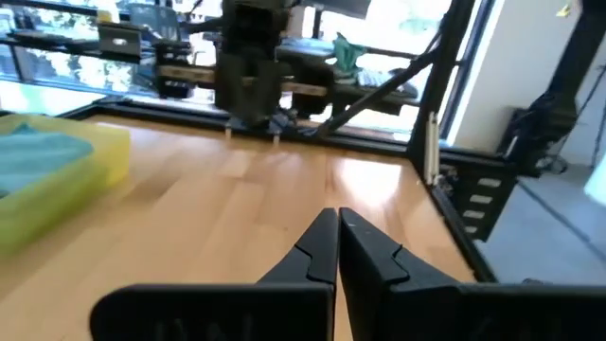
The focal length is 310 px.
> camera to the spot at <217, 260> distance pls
342 millimeters
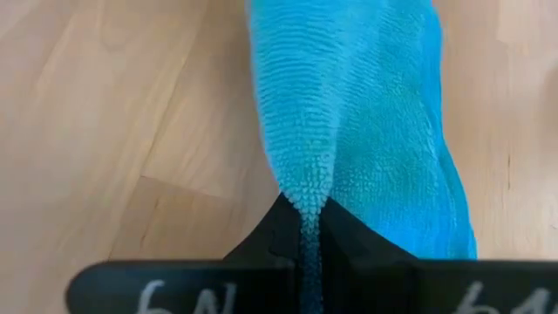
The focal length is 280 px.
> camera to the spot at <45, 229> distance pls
102 millimeters
